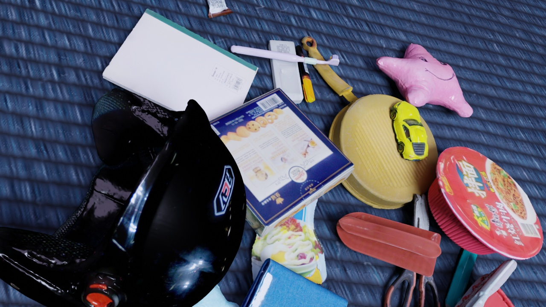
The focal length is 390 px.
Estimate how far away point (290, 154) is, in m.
0.560
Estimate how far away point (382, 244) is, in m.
0.537
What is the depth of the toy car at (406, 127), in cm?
64.5
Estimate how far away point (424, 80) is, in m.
0.704
